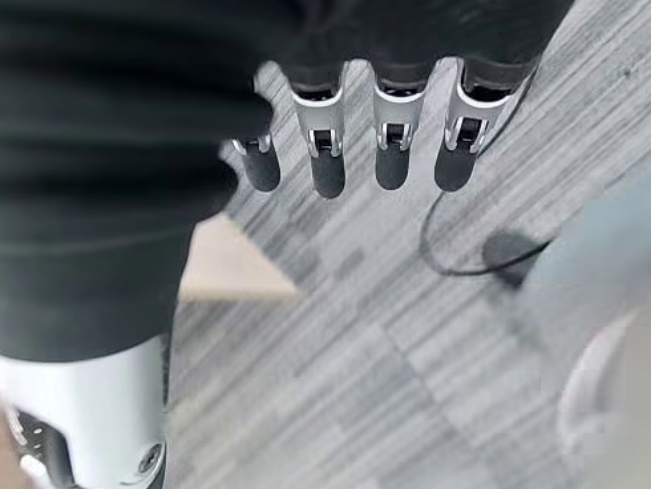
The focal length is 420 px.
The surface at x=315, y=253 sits 75.9 centimetres from the camera.
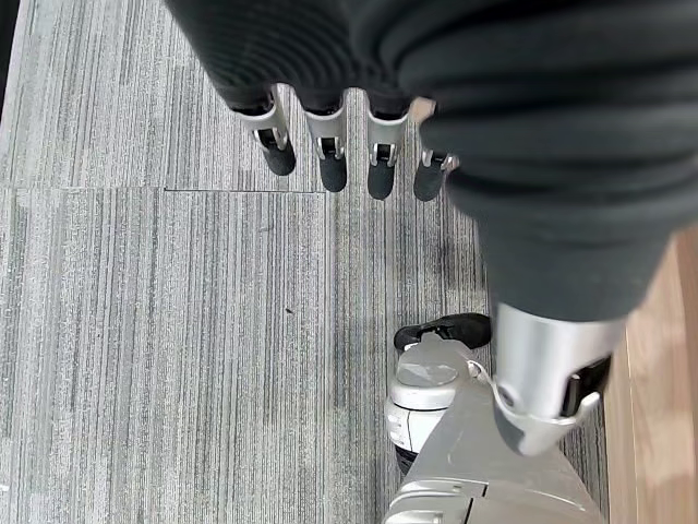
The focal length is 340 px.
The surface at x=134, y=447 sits 62.3 centimetres from the camera.
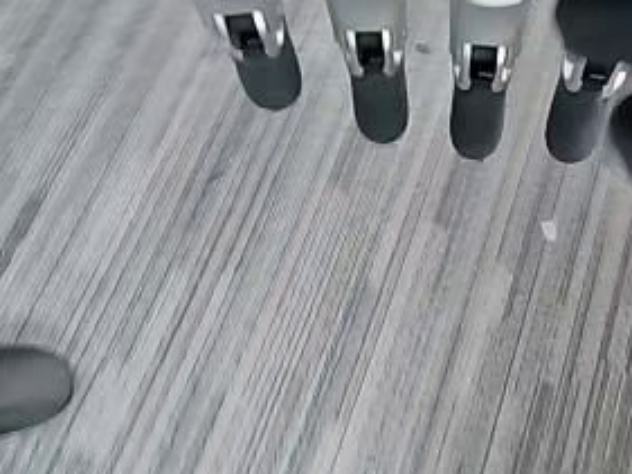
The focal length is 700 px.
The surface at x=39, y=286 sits 60.5 centimetres from the camera.
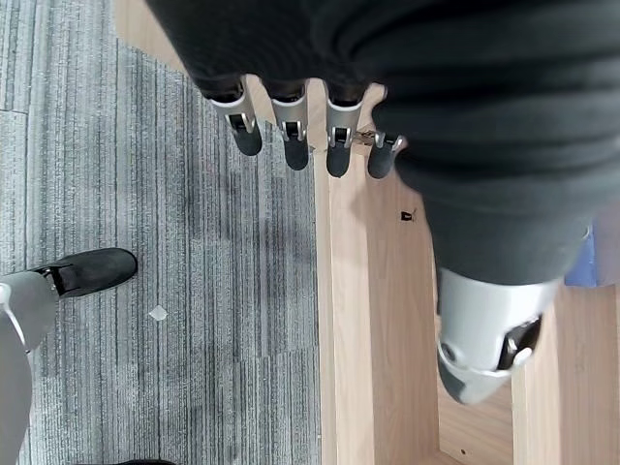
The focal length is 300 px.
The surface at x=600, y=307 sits 47.9 centimetres from the camera.
